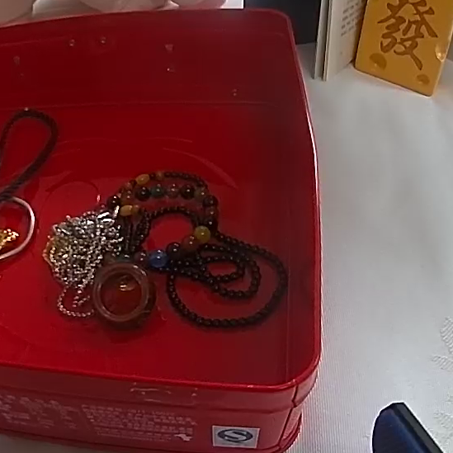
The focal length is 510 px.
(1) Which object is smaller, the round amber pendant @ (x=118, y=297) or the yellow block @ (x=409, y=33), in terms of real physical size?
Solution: round amber pendant
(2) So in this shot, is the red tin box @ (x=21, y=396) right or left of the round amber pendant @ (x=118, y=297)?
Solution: left
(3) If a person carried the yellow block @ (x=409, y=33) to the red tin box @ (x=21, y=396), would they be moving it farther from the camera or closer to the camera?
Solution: closer
